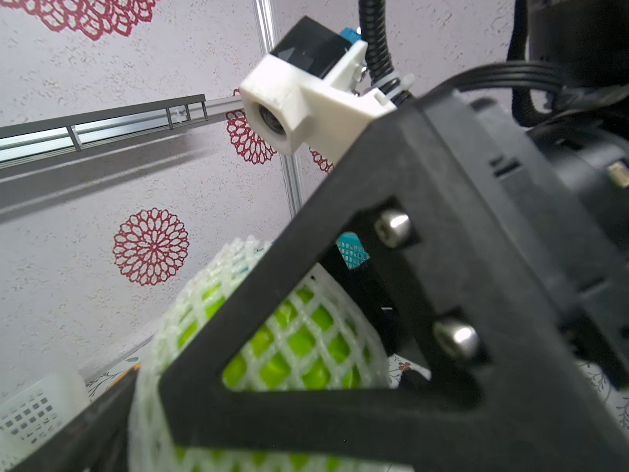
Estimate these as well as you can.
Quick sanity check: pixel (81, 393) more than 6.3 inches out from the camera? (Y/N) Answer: Y
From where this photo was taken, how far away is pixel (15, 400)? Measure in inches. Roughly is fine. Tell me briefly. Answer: 13 inches or so.
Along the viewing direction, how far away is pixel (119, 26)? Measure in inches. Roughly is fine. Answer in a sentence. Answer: Pixel (119, 26) sits about 17 inches away.
